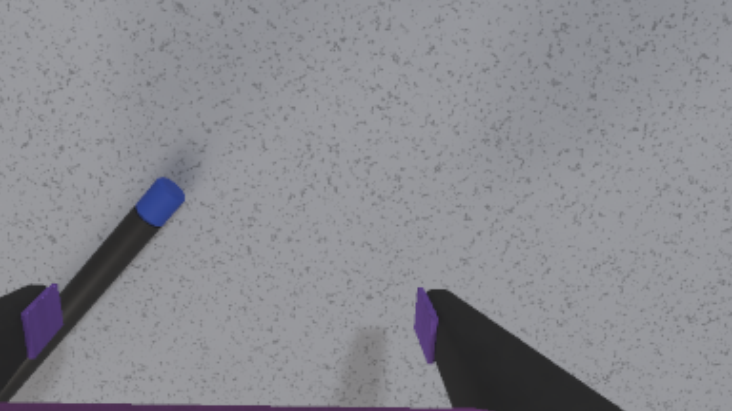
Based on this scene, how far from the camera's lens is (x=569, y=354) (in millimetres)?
190

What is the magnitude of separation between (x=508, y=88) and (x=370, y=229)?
2.17 inches

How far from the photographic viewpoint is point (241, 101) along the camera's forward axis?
0.161 metres

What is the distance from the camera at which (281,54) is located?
15.9 centimetres

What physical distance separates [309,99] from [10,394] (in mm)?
133

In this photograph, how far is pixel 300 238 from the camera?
0.565 feet

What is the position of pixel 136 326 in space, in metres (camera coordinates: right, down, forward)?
(-0.074, 0.039, 0.173)

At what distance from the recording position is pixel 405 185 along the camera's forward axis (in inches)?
6.75

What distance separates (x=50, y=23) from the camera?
0.495 feet

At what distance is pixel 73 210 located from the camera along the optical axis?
16.3 centimetres

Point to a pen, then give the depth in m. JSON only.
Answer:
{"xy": [105, 269], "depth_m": 0.158}

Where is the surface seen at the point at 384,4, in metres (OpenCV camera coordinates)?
(0.004, -0.054, 0.159)

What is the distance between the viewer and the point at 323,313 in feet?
0.585
